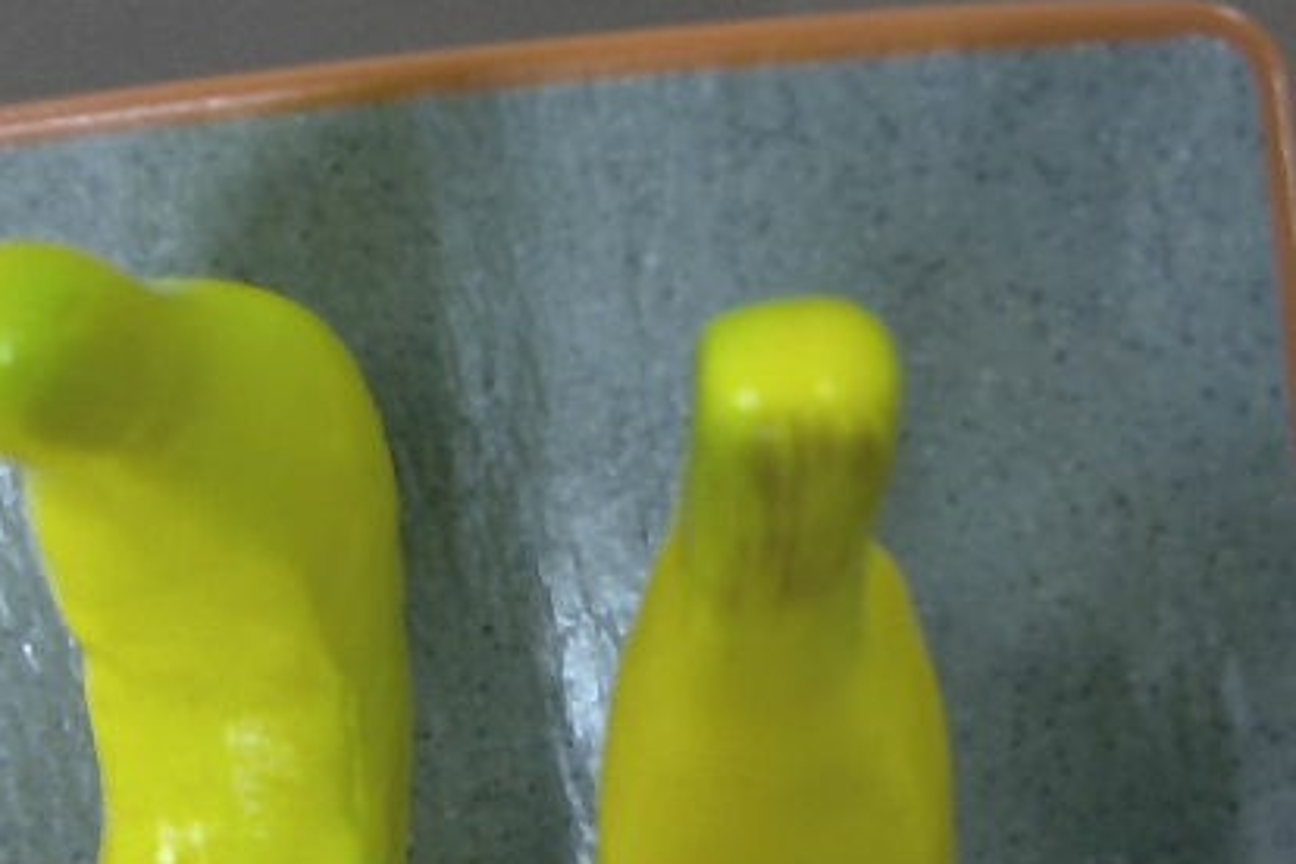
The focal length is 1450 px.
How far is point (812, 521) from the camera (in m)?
0.108
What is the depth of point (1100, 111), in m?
0.138
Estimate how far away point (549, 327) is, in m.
0.158
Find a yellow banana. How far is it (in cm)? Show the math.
Position in the image: (771, 774)
Edges: (624, 662), (931, 662)
Apparent size = 931 − 624 = 307 px
Real size ≈ 2.6 cm
Depth = focal length × real size ÷ apparent size = 1450 × 2.6 ÷ 307 = 12.3 cm
